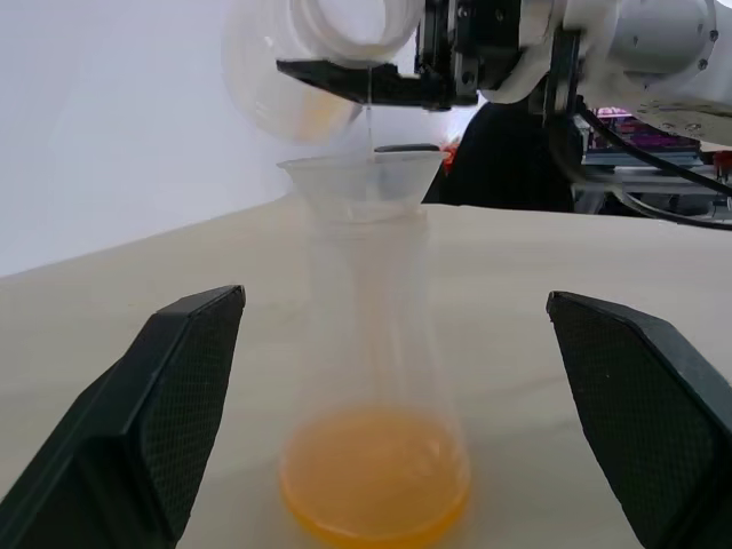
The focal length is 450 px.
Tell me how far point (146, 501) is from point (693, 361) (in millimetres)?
82

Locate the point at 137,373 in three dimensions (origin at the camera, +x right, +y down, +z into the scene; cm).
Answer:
(-3.2, 1.4, 6.3)

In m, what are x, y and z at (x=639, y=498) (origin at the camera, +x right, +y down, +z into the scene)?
(0.043, 0.035, 0.070)

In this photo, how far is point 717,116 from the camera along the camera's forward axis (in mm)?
244

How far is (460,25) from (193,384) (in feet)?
0.651

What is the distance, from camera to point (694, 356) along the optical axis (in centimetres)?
6.7

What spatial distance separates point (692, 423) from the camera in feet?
0.197

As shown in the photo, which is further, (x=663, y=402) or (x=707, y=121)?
(x=707, y=121)

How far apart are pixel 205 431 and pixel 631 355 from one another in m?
0.072

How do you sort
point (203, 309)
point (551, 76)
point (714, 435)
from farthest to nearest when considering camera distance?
point (551, 76), point (203, 309), point (714, 435)

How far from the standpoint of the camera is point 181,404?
2.67 inches

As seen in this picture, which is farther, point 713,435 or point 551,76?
point 551,76

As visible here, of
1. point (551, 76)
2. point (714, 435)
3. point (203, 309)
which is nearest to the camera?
point (714, 435)

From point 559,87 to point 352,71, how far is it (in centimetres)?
10.0

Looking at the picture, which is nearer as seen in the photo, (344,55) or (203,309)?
(203,309)

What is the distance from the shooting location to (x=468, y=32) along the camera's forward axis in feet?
0.669

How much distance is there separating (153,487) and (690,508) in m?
0.074

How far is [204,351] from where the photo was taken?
0.077 m

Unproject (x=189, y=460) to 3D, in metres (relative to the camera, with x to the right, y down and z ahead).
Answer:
(-0.028, 0.029, 0.070)

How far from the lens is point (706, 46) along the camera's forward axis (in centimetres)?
22.2

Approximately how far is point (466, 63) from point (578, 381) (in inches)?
6.89

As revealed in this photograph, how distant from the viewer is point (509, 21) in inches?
7.98

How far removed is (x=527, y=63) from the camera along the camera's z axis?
0.217 metres
